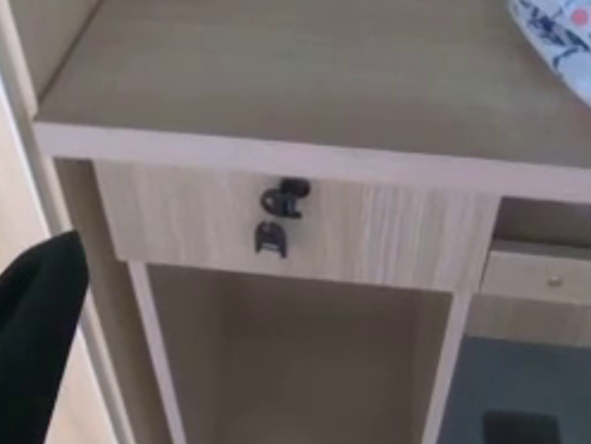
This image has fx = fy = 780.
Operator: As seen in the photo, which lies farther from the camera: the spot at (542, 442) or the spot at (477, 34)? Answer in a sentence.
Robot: The farther one is the spot at (542, 442).
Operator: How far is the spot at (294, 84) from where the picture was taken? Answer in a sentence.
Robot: The spot at (294, 84) sits about 542 millimetres away.
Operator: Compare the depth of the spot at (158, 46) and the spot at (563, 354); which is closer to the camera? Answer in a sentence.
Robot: The closer one is the spot at (158, 46).
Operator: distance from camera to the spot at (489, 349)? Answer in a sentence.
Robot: The camera is 1156 millimetres from the spot at (489, 349).
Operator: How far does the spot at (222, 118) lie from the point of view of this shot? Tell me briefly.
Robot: Estimated at 516 millimetres.
